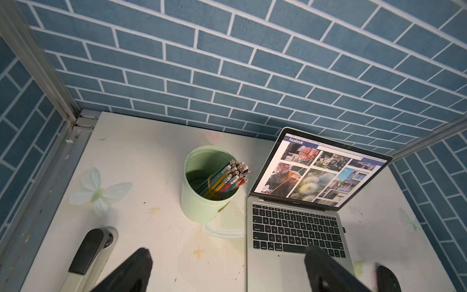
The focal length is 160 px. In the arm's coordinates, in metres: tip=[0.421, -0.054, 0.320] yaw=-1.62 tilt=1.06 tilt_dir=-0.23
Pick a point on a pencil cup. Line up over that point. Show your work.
Pencil cup: pixel (202, 202)
Going straight down, the gripper lands at: (184, 262)
Gap right in the image ≈ 0.007 m
Gap up in the image ≈ 0.078 m
Image right, in the arm's axes = (cos(yaw), sin(yaw)) = (cos(-1.62), sin(-1.62)) = (-0.049, -0.999)
Image up, in the arm's axes = (-sin(yaw), cos(yaw)) = (0.999, -0.049)
Move = gap right · image right + gap up · image up = 0.007 · (-0.049, -0.999) + 0.078 · (0.999, -0.049) = (0.078, -0.011) m
Goal = tip + move = (0.421, -0.054) + (0.078, -0.011) = (0.499, -0.065) m
Distance to move = √(0.078² + (-0.011)²) = 0.079 m
Lined up before the move (within 0.02 m)? 0.079 ≥ 0.02, so no
